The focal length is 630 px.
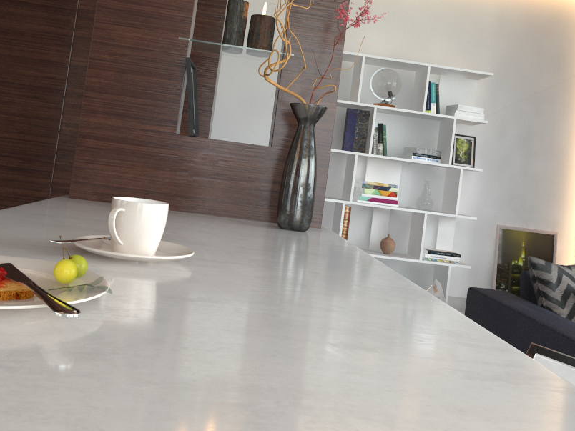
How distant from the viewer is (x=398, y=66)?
4727 mm

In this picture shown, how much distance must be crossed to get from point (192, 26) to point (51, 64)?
4.59ft

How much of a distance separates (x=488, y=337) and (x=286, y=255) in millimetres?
517

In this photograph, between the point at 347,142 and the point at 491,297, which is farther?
the point at 347,142

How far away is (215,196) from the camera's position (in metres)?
1.83

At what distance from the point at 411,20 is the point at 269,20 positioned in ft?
10.9

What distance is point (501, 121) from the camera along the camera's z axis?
496cm

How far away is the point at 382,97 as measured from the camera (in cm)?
462

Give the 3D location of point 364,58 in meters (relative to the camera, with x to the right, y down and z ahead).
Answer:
(0.56, -1.13, 4.49)

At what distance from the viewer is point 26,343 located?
512 millimetres

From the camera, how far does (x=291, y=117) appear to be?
1.83 m

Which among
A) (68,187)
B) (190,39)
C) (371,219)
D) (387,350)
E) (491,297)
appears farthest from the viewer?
(371,219)

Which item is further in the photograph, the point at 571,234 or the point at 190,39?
the point at 571,234

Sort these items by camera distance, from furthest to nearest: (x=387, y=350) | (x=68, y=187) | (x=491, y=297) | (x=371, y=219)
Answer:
1. (x=371, y=219)
2. (x=68, y=187)
3. (x=491, y=297)
4. (x=387, y=350)

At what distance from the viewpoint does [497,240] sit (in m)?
5.01

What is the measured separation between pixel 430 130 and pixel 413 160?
456 mm

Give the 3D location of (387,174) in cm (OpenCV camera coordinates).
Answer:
(77, -32, 487)

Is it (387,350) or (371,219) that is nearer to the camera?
(387,350)

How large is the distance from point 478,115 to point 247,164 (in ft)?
10.8

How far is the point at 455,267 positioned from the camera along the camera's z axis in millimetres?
5024

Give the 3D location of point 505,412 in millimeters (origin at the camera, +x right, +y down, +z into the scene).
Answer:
(166, 149, 505)

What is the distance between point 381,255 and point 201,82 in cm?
217

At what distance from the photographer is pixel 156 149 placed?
5.90ft
